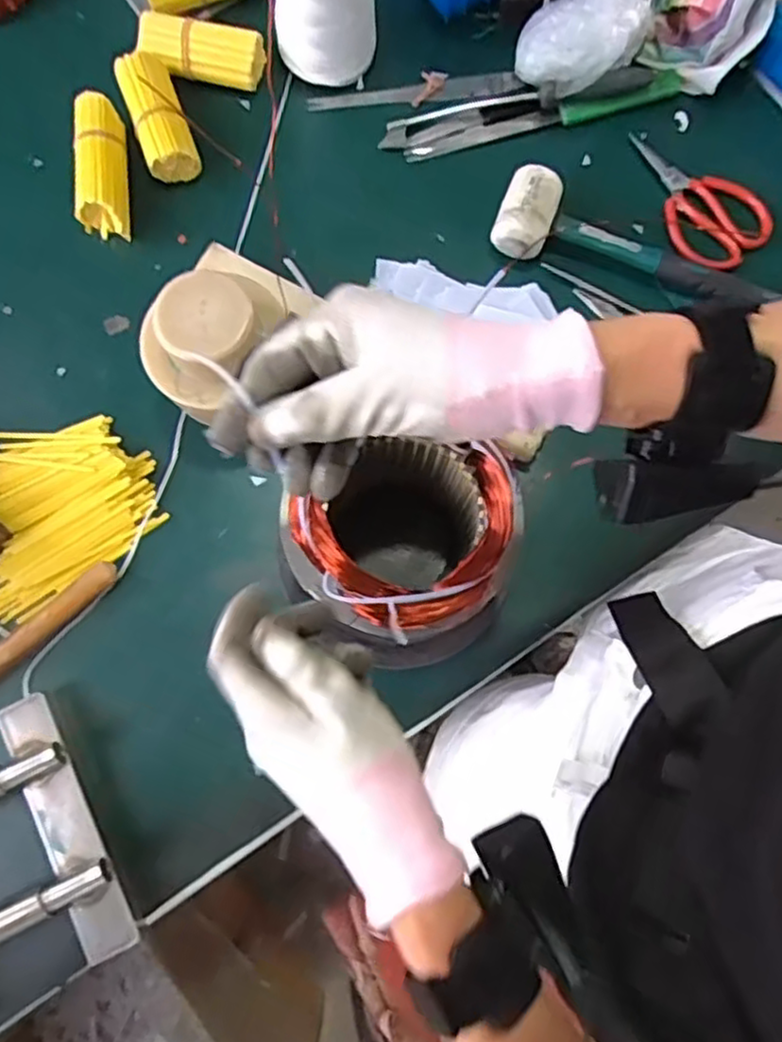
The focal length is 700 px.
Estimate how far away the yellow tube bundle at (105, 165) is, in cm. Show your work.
Endpoints: (100, 92), (102, 239)
Actual size ≈ 13.5 cm
Size in the image = √((102 - 100)² + (239 - 92)²) = 147 px
Distance from the camera = focal length × actual size / size in the image = 700 × 13.5 / 147 = 64.3 cm
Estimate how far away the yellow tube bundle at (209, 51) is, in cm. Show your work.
Endpoints: (136, 39), (265, 65)
Actual size ≈ 12.5 cm
Size in the image = √((265 - 136)² + (65 - 39)²) = 132 px
Distance from the camera = focal length × actual size / size in the image = 700 × 12.5 / 132 = 66.3 cm
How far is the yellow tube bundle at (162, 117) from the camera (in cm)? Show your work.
Endpoints: (132, 52), (181, 183)
Actual size ≈ 13.0 cm
Size in the image = √((181 - 132)² + (183 - 52)²) = 140 px
Distance from the camera = focal length × actual size / size in the image = 700 × 13.0 / 140 = 65.0 cm
